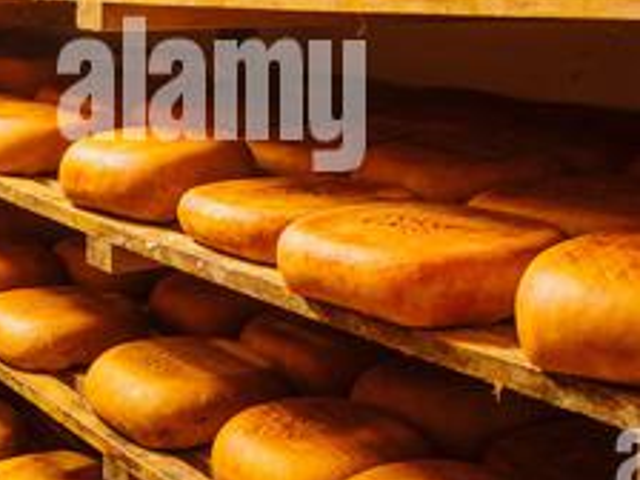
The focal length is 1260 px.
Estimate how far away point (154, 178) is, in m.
2.006
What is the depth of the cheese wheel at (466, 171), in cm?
182.9
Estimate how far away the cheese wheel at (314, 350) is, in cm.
215.0
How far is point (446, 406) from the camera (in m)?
1.899
